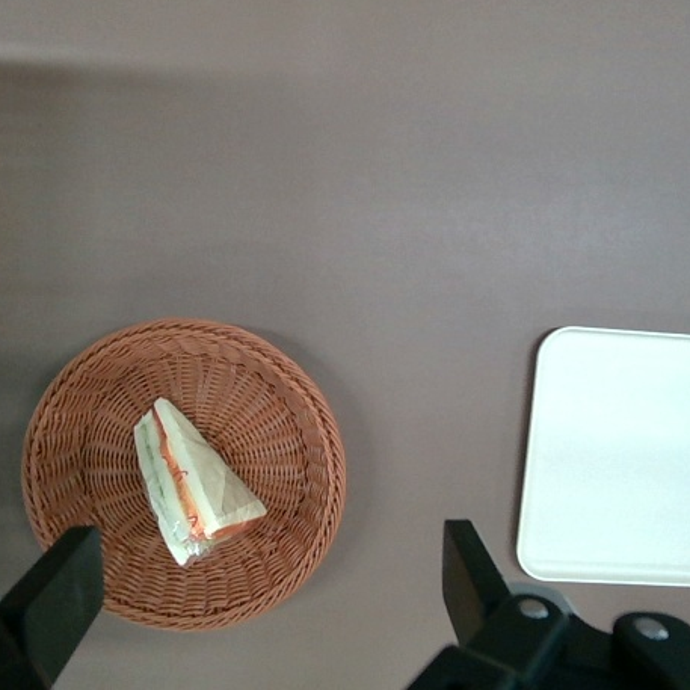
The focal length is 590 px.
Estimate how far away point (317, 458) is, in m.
0.557
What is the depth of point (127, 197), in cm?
56.0
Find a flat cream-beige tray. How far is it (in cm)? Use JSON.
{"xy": [678, 464], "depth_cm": 60.7}
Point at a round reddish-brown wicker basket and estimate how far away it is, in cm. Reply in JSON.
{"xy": [89, 403], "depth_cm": 55.3}
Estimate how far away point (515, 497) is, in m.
0.606
